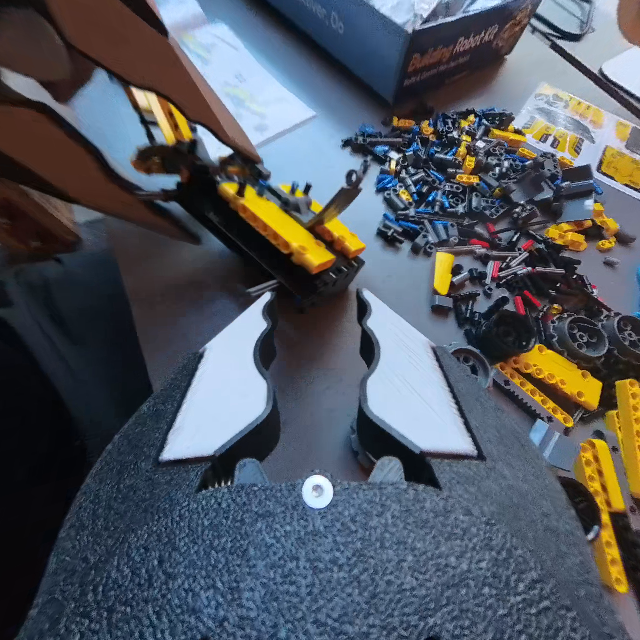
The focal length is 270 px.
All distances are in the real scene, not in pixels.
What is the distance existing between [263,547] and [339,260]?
0.145 meters

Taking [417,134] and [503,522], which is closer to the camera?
[503,522]

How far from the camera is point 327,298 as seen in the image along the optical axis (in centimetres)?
19.1

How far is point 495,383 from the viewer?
0.182 meters

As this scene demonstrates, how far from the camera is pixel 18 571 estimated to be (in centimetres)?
16.9

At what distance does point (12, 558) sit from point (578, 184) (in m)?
0.514

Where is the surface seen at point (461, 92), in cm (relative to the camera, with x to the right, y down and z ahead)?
(16.4, -26.4, 31.1)

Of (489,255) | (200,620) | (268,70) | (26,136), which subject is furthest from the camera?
(268,70)

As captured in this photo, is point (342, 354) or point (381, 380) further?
point (342, 354)

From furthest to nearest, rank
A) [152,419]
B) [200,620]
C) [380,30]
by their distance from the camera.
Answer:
[380,30] → [152,419] → [200,620]

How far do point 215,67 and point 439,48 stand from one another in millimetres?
222

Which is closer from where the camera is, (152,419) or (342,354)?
(152,419)

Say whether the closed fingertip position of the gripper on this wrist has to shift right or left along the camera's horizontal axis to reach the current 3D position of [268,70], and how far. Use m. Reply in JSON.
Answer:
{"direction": "left", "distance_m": 0.056}

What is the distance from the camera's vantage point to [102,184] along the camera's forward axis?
0.139 metres

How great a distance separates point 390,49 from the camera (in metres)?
0.247

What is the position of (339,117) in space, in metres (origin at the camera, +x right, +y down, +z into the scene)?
(0.020, -0.207, 0.275)

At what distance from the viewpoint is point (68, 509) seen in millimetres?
199

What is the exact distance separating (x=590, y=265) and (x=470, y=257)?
109mm

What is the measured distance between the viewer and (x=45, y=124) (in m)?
0.119

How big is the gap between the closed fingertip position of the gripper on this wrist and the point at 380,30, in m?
0.272

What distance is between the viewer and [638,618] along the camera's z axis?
0.474ft

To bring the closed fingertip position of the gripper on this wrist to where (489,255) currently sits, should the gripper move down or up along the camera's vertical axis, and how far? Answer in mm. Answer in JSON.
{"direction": "up", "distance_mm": 40}

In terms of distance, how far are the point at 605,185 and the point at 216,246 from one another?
1.258 ft

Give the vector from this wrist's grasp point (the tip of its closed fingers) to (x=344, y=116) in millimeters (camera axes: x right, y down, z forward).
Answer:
(26, -195, 123)

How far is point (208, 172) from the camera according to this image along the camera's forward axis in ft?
0.504

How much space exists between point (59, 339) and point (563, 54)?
708 mm

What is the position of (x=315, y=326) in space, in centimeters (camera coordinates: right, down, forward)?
(-0.3, 0.5, 18.9)
